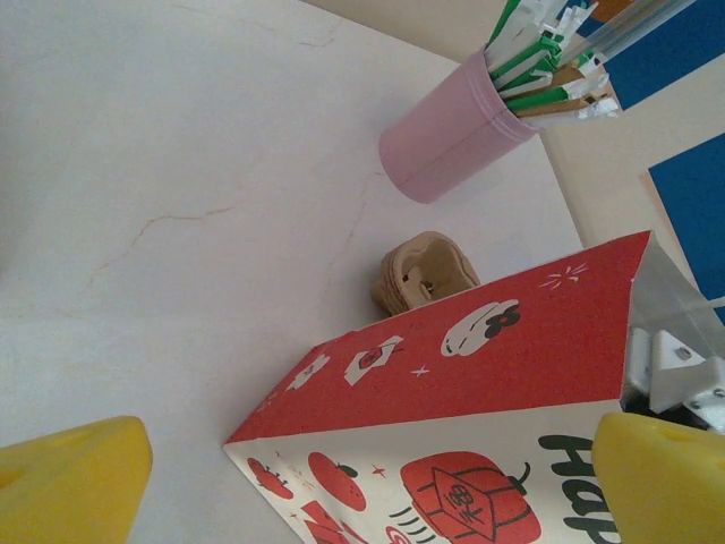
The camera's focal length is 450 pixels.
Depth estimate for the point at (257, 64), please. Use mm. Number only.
453
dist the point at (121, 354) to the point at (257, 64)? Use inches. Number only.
12.4
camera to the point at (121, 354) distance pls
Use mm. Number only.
291
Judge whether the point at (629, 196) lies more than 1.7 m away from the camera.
no
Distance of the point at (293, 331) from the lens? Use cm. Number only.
37.4
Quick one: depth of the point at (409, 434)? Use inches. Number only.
7.0
